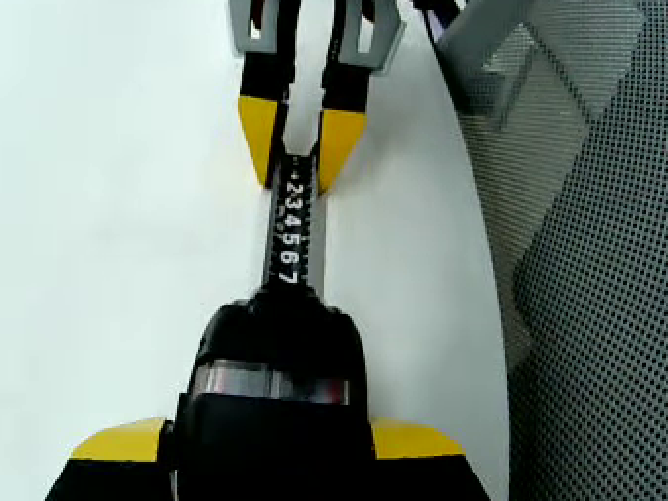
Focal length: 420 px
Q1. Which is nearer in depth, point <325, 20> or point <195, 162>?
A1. point <195, 162>

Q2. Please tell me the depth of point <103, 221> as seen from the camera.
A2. about 19.8 centimeters

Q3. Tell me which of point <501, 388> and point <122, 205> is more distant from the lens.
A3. point <122, 205>

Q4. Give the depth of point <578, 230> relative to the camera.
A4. about 19.4 centimeters

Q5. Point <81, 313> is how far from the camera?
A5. about 17.1 centimeters

